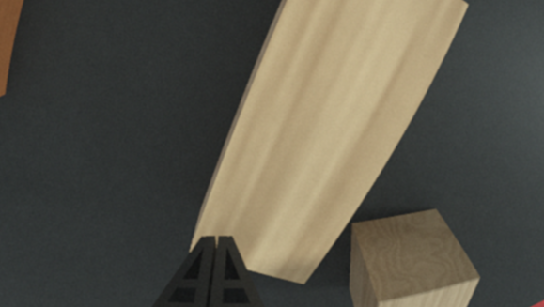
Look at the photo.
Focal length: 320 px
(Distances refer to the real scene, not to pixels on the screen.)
point-to-point distance point column 495, row 26–point column 42, row 142: 0.177 m
distance from camera to point column 510, row 71: 0.095 m
the block located at column 326, row 104 distance from lens: 0.076 m
